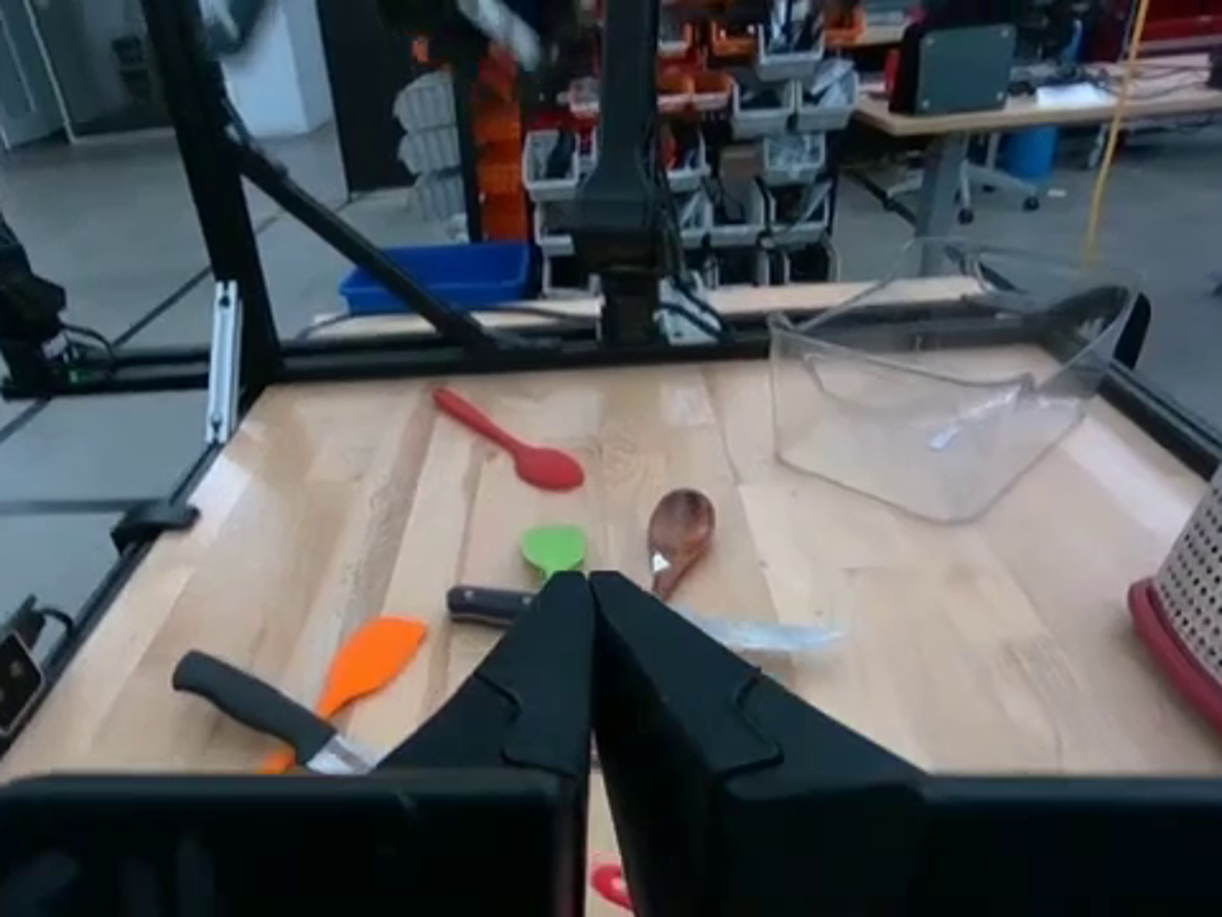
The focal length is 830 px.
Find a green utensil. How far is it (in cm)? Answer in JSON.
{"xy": [553, 543], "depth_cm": 54.1}
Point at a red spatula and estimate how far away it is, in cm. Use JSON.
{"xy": [546, 467], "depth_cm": 62.9}
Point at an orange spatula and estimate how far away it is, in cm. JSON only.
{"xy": [383, 645], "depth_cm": 48.0}
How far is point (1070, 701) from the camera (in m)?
0.40
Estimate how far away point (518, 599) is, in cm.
48.2
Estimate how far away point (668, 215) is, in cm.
74.3
